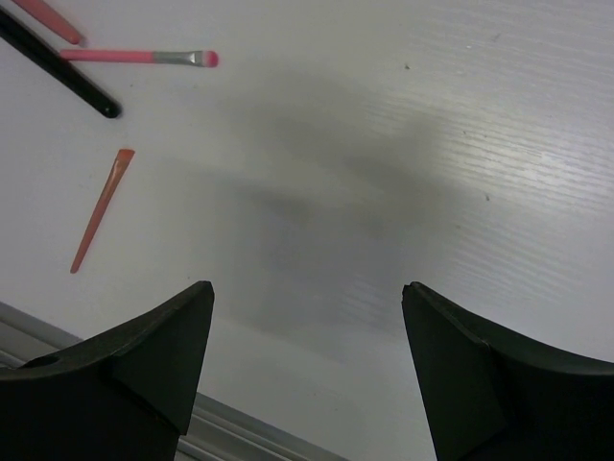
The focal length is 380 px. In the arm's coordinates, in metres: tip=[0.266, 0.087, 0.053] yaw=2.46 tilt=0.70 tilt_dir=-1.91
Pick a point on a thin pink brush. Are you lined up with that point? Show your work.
Thin pink brush: pixel (144, 56)
Going straight down, the gripper lands at: (342, 248)
Gap right in the picture ≈ -0.116 m
Gap up in the picture ≈ 0.109 m
Picture right, in the arm's axes = (cos(yaw), sin(yaw)) = (cos(2.46), sin(2.46)) = (-0.777, 0.630)
Picture up, in the arm's axes = (-sin(yaw), cos(yaw)) = (-0.630, -0.777)
Move = gap right × picture right + gap up × picture up = -0.116 × (-0.777, 0.630) + 0.109 × (-0.630, -0.777) = (0.021, -0.158) m
Target = tip + move = (0.266, 0.087) + (0.021, -0.158) = (0.287, -0.071) m
Distance to move = √(0.021² + (-0.158)²) = 0.159 m
Lined up (within 0.02 m)? 0.159 ≥ 0.02, so no
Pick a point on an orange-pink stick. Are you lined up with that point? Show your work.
Orange-pink stick: pixel (99, 209)
Going straight down, the gripper lands at: (342, 248)
Gap right in the picture ≈ -0.164 m
Gap up in the picture ≈ 0.018 m
Picture right, in the arm's axes = (cos(yaw), sin(yaw)) = (cos(2.46), sin(2.46)) = (-0.777, 0.630)
Picture up, in the arm's axes = (-sin(yaw), cos(yaw)) = (-0.630, -0.777)
Move = gap right × picture right + gap up × picture up = -0.164 × (-0.777, 0.630) + 0.018 × (-0.630, -0.777) = (0.116, -0.117) m
Target = tip + move = (0.266, 0.087) + (0.116, -0.117) = (0.382, -0.030) m
Distance to move = √(0.116² + (-0.117)²) = 0.165 m
Lined up (within 0.02 m)? 0.165 ≥ 0.02, so no
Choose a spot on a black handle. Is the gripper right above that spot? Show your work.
Black handle: pixel (58, 67)
Going straight down, the gripper lands at: (342, 248)
Gap right in the picture ≈ -0.172 m
Gap up in the picture ≈ 0.105 m
Picture right, in the arm's axes = (cos(yaw), sin(yaw)) = (cos(2.46), sin(2.46)) = (-0.777, 0.630)
Picture up, in the arm's axes = (-sin(yaw), cos(yaw)) = (-0.630, -0.777)
Move = gap right × picture right + gap up × picture up = -0.172 × (-0.777, 0.630) + 0.105 × (-0.630, -0.777) = (0.067, -0.190) m
Target = tip + move = (0.266, 0.087) + (0.067, -0.190) = (0.333, -0.103) m
Distance to move = √(0.067² + (-0.190)²) = 0.201 m
Lined up (within 0.02 m)? 0.201 ≥ 0.02, so no
